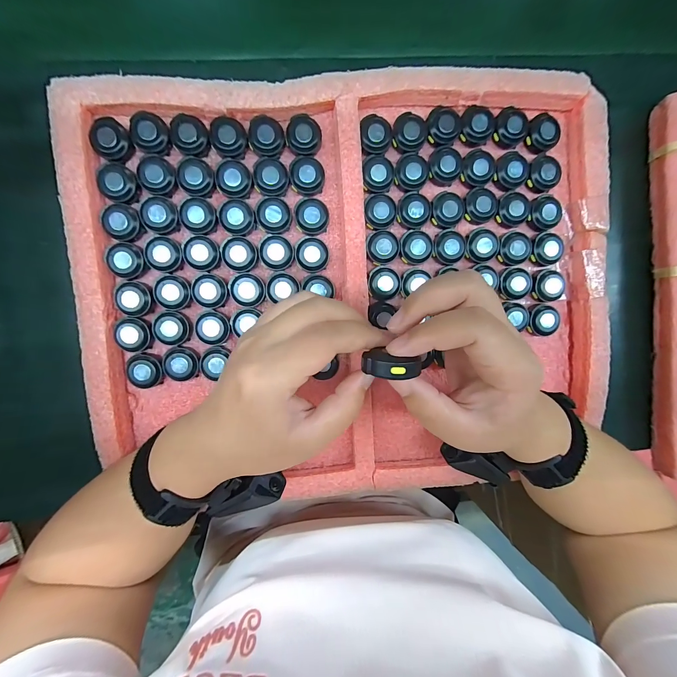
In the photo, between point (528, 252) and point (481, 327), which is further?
point (528, 252)

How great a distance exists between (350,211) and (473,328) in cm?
16.6

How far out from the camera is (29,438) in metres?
0.366

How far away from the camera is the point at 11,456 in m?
0.349

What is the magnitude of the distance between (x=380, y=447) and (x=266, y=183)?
0.259m

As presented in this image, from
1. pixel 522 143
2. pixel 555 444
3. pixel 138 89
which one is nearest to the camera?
pixel 555 444

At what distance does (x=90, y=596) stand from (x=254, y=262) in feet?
0.886

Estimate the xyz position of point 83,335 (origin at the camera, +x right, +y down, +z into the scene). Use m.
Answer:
(-0.209, -0.003, 0.248)

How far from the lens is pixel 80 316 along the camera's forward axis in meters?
0.246

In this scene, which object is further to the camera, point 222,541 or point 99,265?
point 222,541

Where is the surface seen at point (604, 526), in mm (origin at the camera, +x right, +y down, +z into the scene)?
(220, 155, 249)

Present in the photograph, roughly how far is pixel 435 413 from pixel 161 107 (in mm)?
304

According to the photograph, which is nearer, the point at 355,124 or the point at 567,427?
the point at 567,427

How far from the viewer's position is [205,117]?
24.8cm

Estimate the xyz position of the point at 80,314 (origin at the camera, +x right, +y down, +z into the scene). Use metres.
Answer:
(-0.210, -0.019, 0.246)

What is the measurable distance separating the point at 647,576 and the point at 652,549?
2.0 centimetres

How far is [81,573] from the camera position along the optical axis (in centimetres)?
20.6

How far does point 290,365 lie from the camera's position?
142mm

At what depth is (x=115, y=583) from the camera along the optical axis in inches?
8.64

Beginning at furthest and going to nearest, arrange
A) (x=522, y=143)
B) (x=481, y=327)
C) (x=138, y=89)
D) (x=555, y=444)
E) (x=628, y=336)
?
1. (x=628, y=336)
2. (x=522, y=143)
3. (x=138, y=89)
4. (x=555, y=444)
5. (x=481, y=327)

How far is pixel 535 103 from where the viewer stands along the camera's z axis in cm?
26.5

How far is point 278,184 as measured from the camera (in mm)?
252

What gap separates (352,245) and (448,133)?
128 millimetres
